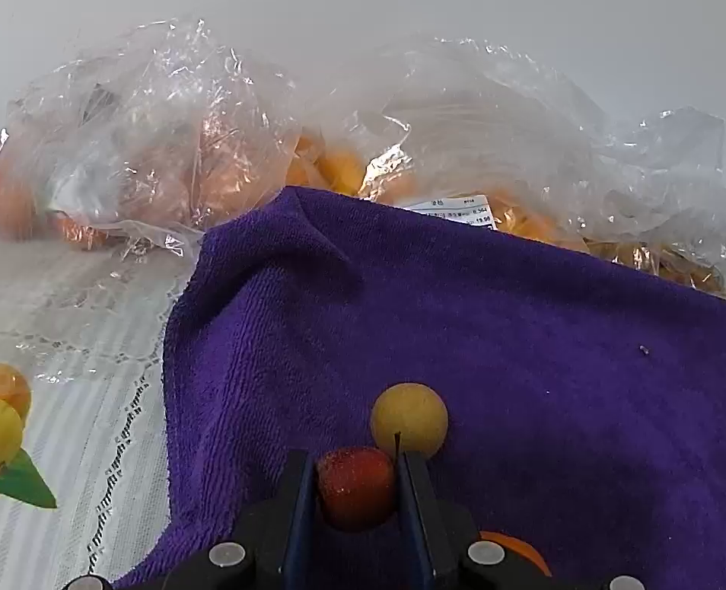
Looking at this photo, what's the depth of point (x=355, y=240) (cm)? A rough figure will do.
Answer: ~22 cm.
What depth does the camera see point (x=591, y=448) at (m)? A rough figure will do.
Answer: ~0.17 m.
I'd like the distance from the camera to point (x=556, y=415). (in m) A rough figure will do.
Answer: ~0.19 m.
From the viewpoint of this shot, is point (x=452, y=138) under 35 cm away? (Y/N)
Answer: Y.
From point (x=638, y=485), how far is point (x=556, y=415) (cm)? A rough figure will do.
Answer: ~5 cm.
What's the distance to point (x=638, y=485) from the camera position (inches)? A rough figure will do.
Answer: ~6 in.
